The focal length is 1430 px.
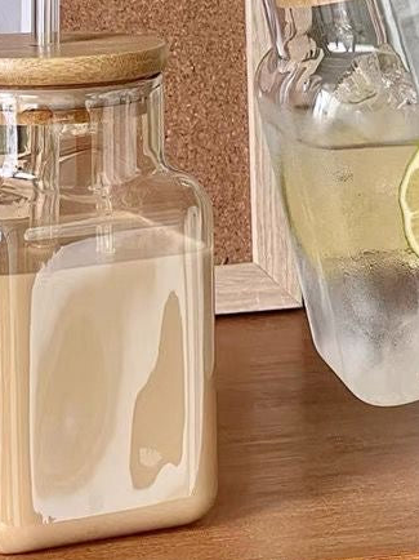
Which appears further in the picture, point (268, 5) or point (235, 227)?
point (235, 227)

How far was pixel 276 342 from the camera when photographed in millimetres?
832

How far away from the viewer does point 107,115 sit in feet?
1.76

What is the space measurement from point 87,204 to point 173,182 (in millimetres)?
38

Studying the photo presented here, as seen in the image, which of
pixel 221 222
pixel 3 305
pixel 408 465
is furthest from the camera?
pixel 221 222

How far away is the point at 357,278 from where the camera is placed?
0.55 metres

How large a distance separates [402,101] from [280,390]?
0.73 feet

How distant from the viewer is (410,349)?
56cm

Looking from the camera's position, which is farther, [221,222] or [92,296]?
[221,222]

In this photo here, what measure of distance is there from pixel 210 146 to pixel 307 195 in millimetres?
325

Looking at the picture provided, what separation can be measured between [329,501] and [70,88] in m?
0.20

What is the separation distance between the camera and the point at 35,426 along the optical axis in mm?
516

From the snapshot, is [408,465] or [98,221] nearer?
[98,221]

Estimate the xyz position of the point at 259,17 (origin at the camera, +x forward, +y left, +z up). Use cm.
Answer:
(86, -3, 16)

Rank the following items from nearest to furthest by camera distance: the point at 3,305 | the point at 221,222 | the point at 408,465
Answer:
the point at 3,305 → the point at 408,465 → the point at 221,222

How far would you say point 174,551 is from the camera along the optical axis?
535 millimetres

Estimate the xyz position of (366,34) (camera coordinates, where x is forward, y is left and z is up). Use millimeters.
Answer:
(563, -63, 97)

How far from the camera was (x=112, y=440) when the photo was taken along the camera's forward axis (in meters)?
0.53

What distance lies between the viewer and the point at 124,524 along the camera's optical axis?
1.79 ft

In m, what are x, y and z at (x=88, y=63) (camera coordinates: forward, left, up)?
(0.51, 0.04, 0.08)

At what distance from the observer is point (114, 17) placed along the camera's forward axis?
2.79 feet

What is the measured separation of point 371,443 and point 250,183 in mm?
266

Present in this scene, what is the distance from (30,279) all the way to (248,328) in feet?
1.23
